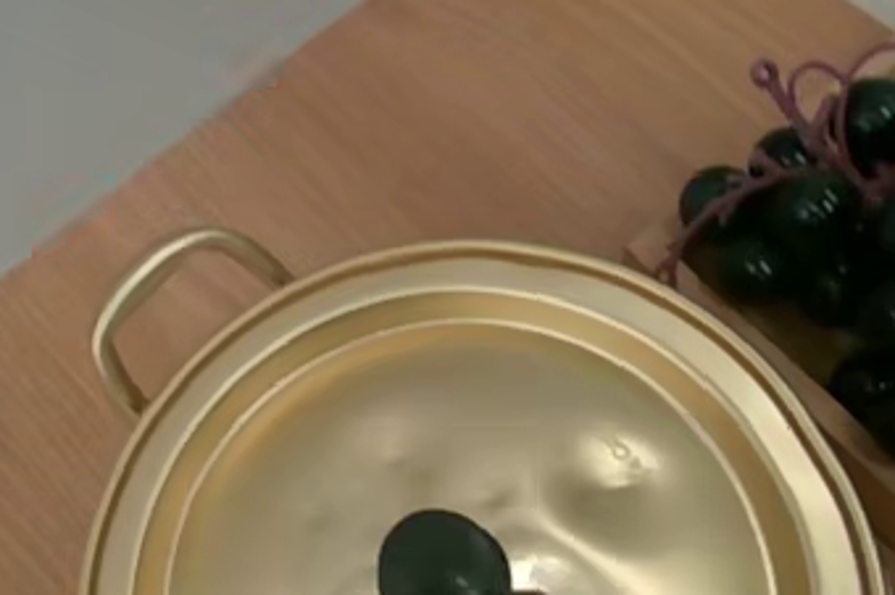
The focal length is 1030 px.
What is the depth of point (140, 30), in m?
0.32
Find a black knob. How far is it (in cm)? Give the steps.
Position in the image: (446, 569)
Opposite edges: (380, 580), (509, 580)
Span in pixels = 509 - 380 = 129 px
Real span ~ 2.6 cm
Distance from the camera = focal length * real span / span in pixels = 1030 * 2.6 / 129 = 20.8 cm
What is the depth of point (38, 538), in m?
0.33
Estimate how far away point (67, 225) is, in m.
0.37
